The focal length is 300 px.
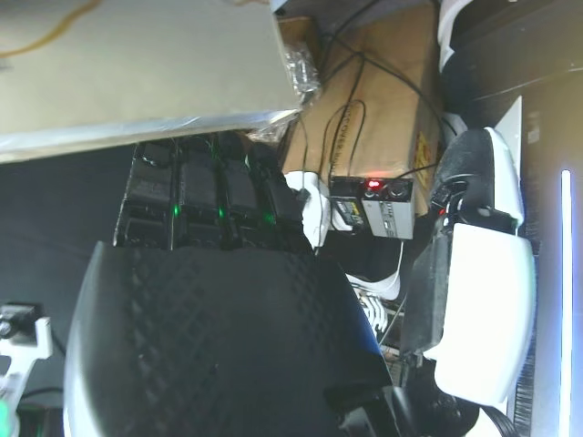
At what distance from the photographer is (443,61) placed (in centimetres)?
60.0

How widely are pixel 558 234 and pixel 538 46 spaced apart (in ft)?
1.052

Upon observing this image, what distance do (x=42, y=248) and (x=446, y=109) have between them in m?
0.839

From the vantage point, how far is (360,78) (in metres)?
0.683

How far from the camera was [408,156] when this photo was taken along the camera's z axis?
0.575 metres

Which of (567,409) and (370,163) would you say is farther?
(370,163)

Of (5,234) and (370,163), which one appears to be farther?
(370,163)

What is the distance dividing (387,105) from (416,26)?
0.231 m

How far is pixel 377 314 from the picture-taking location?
1.001 m

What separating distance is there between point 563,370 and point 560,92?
44.3 cm

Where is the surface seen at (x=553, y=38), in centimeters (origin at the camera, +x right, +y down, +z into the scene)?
(41.1, -32.7, 47.1)

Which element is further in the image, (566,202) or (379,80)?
(379,80)

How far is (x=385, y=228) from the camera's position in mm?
687

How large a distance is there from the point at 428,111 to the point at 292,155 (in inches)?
12.38

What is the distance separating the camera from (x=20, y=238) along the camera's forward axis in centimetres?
42.5

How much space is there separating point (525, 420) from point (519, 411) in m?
0.013

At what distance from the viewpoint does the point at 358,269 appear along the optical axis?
34.51 inches

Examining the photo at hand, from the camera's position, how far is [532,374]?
420mm

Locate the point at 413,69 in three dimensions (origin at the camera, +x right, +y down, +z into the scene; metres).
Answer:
(0.238, -0.362, 0.637)

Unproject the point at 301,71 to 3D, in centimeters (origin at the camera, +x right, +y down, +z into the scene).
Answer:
(0.3, -39.8, 71.3)

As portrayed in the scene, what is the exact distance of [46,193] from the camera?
0.457 meters
